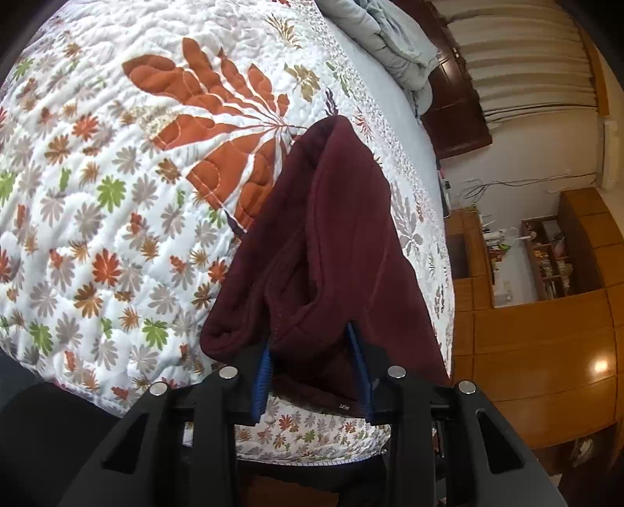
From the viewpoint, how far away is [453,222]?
213.6 centimetres

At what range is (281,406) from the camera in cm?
14.0

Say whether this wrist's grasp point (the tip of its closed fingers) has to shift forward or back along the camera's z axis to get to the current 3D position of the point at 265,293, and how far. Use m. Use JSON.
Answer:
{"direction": "back", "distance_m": 0.027}

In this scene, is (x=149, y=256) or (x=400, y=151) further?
(x=400, y=151)

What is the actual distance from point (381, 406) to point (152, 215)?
108 millimetres

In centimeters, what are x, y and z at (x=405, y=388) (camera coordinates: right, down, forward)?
(3.0, 3.9, 6.3)

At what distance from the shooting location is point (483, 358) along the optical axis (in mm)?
1252

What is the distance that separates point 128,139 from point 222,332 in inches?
3.78

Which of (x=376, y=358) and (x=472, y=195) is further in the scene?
(x=472, y=195)

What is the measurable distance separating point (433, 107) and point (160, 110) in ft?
6.32

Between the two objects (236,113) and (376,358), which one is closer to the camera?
(376,358)

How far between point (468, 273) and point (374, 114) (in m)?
1.85

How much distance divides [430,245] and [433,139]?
152.3cm

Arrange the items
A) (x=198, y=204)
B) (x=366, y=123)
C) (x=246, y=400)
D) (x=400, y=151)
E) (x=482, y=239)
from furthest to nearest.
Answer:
(x=482, y=239), (x=400, y=151), (x=366, y=123), (x=198, y=204), (x=246, y=400)

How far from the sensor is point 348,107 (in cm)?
32.8

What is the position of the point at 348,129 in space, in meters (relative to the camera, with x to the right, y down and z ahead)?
(0.024, -0.087, 0.135)

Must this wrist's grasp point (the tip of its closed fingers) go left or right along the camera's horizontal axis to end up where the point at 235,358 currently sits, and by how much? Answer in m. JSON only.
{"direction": "left", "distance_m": 0.028}

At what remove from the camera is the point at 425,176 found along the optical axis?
851 millimetres

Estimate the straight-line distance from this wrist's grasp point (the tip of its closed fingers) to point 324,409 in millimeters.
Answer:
98

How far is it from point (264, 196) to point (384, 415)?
0.400 ft

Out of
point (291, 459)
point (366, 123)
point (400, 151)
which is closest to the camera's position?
point (291, 459)

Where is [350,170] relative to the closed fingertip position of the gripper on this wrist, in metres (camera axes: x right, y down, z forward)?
(0.024, -0.090, 0.002)

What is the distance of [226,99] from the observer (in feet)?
0.38

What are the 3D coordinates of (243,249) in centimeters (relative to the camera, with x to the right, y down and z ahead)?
(-3.3, -0.7, 11.3)

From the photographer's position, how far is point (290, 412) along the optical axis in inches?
5.70

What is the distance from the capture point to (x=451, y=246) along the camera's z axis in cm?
208.5

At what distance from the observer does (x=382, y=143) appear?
1.436 feet
